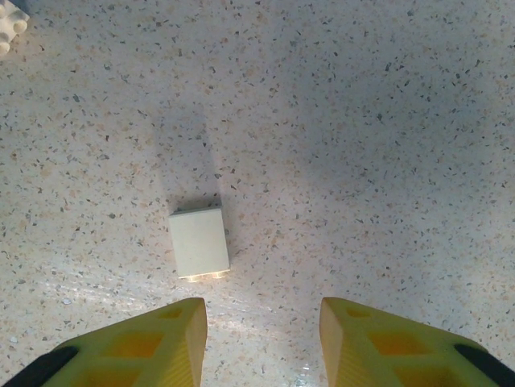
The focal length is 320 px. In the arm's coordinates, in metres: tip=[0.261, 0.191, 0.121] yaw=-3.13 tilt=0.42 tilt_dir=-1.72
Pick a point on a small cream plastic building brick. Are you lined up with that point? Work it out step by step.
Small cream plastic building brick: pixel (13, 18)
Where the gripper would land: (249, 243)
Error right in the picture ≈ -0.130 m
Error up in the picture ≈ 0.131 m
Picture right, in the arm's axes = (cos(yaw), sin(yaw)) = (cos(-3.13), sin(-3.13)) = (-1.000, -0.012)
Picture up, in the arm's axes = (-sin(yaw), cos(yaw)) = (0.012, -1.000)
Move = error right × picture right + error up × picture up = -0.130 × (-1.000, -0.012) + 0.131 × (0.012, -1.000) = (0.132, -0.129) m
Goal = tip + move = (0.261, 0.191) + (0.132, -0.129) = (0.393, 0.062) m
Length of the move = √(0.132² + (-0.129)²) = 0.185 m
Lined up (within 0.02 m)? 0.185 ≥ 0.02, so no
